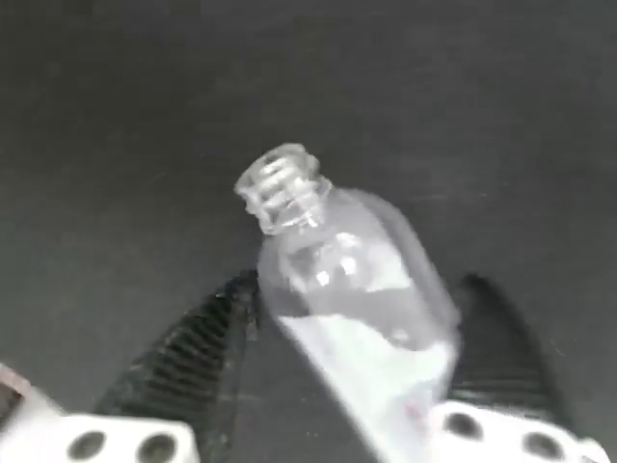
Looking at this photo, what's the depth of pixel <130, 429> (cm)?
7.5
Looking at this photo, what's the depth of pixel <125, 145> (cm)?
11.7
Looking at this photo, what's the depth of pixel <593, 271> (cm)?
15.1
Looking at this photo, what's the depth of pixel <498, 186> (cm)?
13.2
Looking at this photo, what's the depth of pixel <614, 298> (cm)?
15.8
